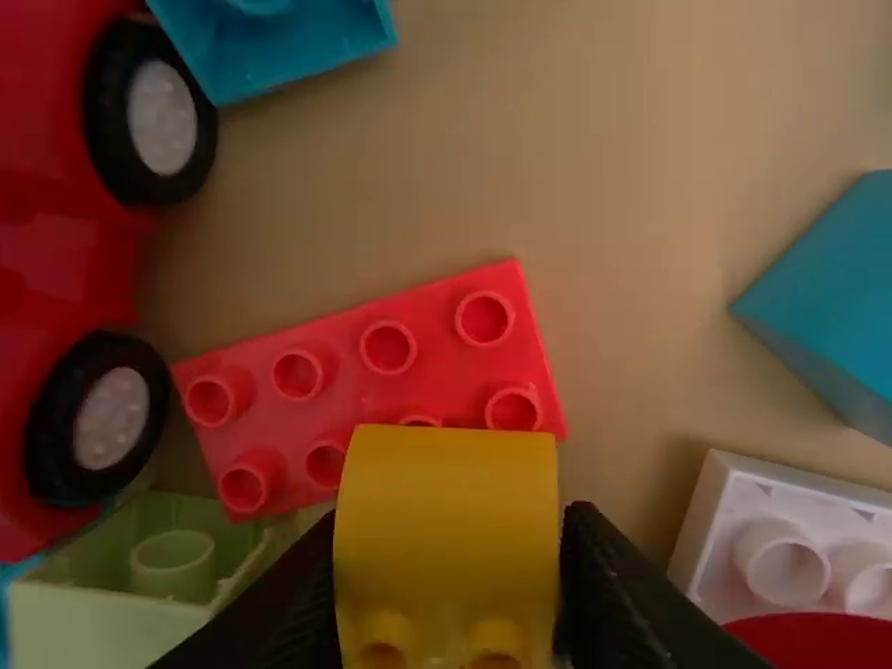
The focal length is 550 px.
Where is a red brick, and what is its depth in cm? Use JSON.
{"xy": [386, 346], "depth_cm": 9.0}
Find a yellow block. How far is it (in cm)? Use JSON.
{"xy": [448, 523], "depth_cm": 7.7}
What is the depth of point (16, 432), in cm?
7.1
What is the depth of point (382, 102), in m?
0.095
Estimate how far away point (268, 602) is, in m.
0.062
